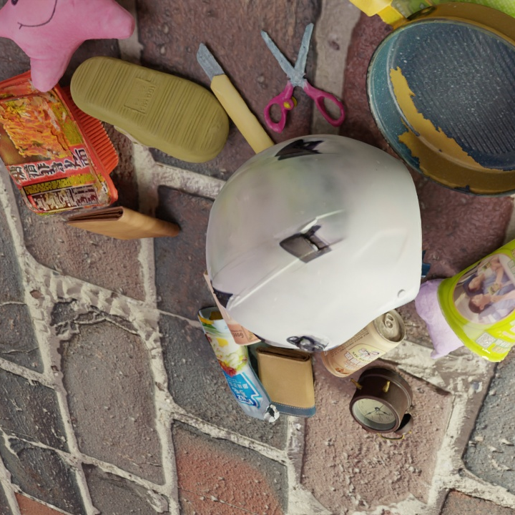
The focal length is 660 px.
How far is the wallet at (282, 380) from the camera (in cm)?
99.3
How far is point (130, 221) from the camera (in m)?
0.89
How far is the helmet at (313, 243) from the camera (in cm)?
68.2
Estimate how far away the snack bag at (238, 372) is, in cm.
98.5
